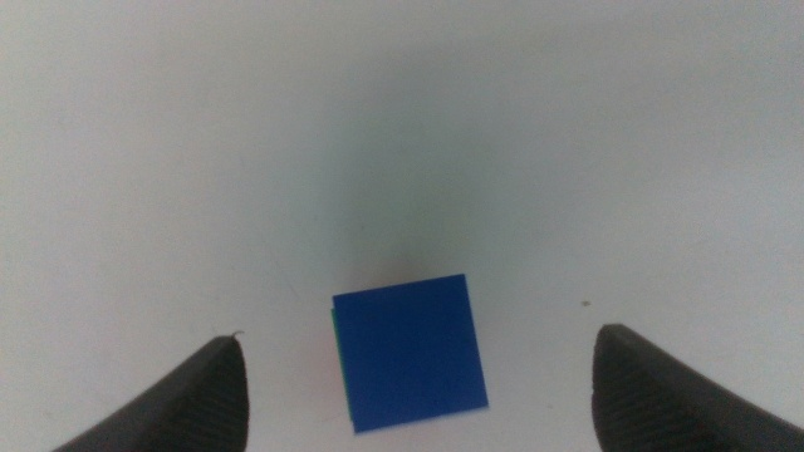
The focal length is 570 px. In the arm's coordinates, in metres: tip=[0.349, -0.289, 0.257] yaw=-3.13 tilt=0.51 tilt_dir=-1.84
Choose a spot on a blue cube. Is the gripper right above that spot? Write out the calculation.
Blue cube: at (403, 324)
Spot straight below the gripper: (374, 337)
Gap right in the image ≈ 0.012 m
Gap up in the image ≈ 0.005 m
Image right, in the arm's axes = (cos(yaw), sin(yaw)) = (cos(-3.13), sin(-3.13)) = (-1.000, -0.012)
Image up, in the arm's axes = (-sin(yaw), cos(yaw)) = (0.012, -1.000)
Move = gap right × image right + gap up × image up = 0.012 × (-1.000, -0.012) + 0.005 × (0.012, -1.000) = (-0.012, -0.005) m
Target = tip + move = (0.349, -0.289) + (-0.012, -0.005) = (0.337, -0.294) m
Length of the move = √((-0.012)² + (-0.005)²) = 0.013 m
Lined up (within 0.02 m)? 0.013 < 0.02, so yes
